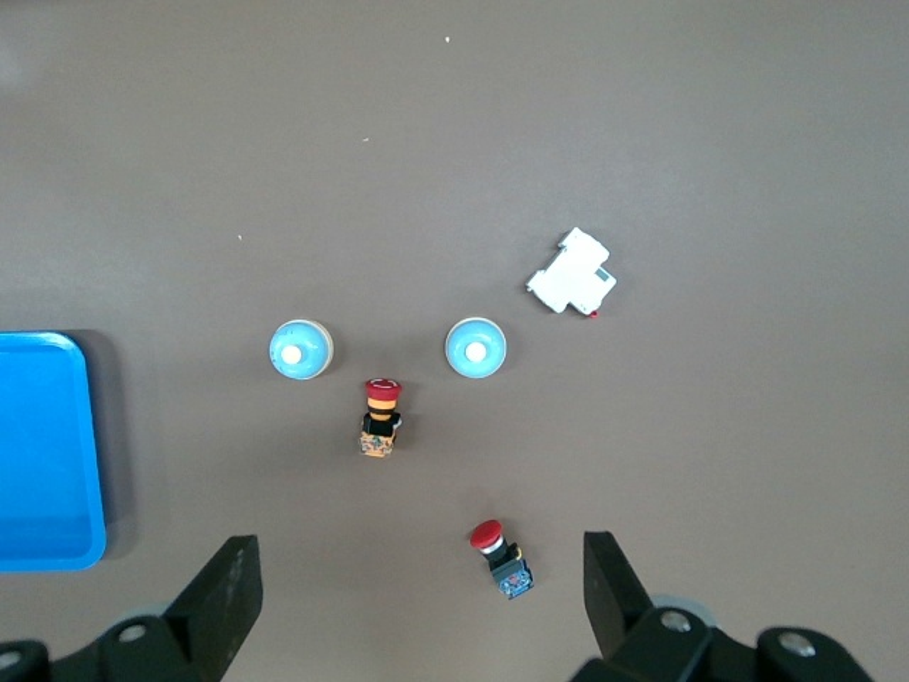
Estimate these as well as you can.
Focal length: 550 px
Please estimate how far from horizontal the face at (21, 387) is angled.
approx. 1 degree
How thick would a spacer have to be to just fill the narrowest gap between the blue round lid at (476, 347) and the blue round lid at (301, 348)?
approx. 12 centimeters
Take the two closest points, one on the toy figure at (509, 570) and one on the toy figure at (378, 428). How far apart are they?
approx. 13 centimeters
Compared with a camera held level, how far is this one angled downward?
approx. 83 degrees
